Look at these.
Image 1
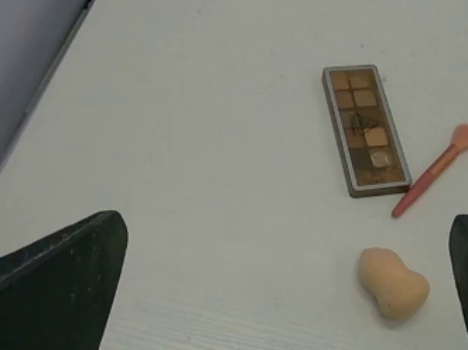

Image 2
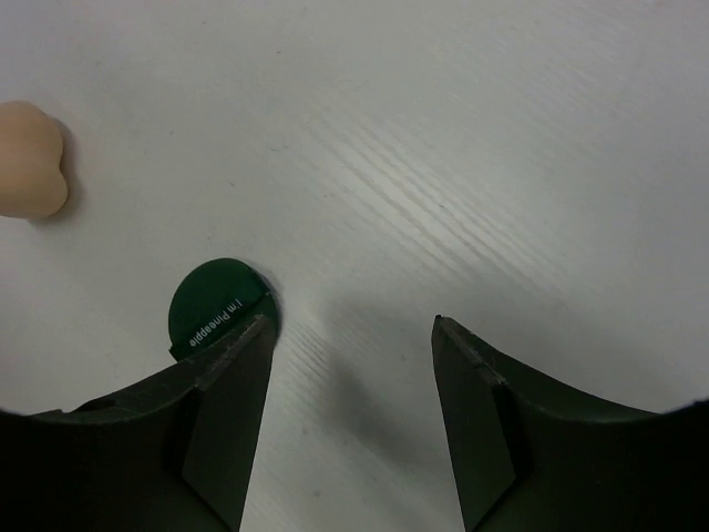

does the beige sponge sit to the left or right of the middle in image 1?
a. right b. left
a
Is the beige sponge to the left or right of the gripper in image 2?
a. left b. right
a
